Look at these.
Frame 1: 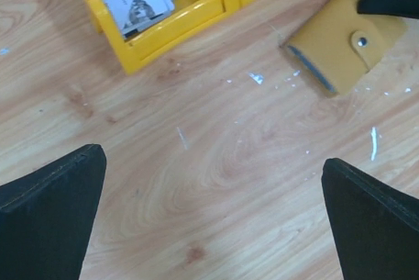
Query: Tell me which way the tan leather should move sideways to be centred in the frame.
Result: Left
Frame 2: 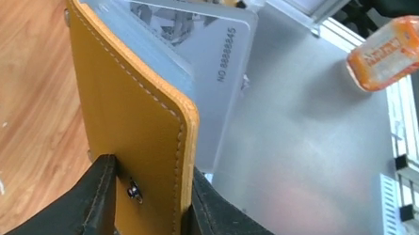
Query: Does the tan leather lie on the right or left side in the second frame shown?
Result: Left
